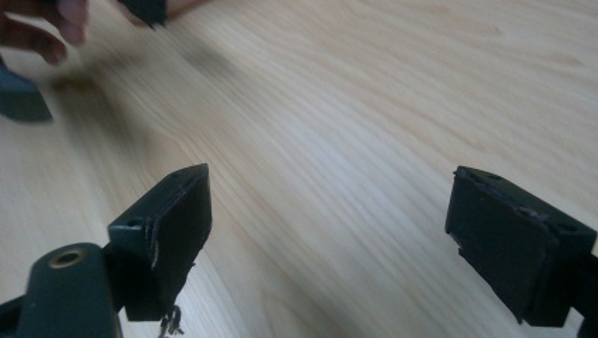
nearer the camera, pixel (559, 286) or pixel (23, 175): pixel (559, 286)
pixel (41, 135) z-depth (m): 0.201
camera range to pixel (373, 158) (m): 0.163
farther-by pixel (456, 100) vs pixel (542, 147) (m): 0.024
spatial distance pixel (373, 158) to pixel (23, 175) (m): 0.207
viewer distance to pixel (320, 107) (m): 0.188
